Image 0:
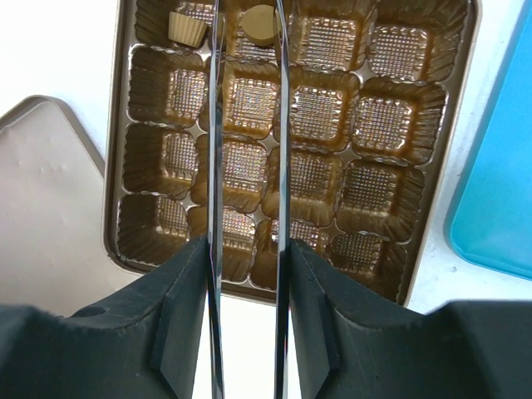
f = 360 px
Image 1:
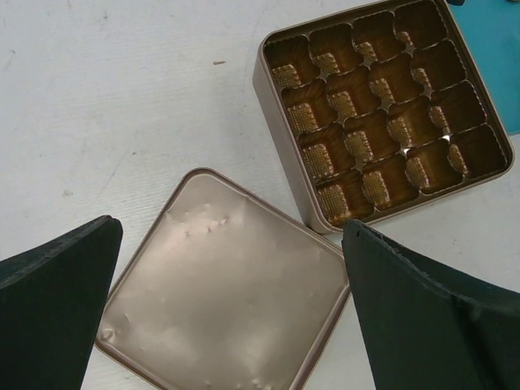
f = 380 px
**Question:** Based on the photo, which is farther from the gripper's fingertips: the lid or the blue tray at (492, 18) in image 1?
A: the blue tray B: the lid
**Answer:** A: the blue tray

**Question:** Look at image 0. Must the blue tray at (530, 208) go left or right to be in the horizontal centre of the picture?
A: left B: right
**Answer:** A: left

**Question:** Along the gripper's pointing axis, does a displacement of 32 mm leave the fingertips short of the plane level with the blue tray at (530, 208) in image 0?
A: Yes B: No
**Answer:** A: Yes

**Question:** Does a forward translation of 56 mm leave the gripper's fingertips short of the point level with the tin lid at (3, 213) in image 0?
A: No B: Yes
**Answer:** B: Yes

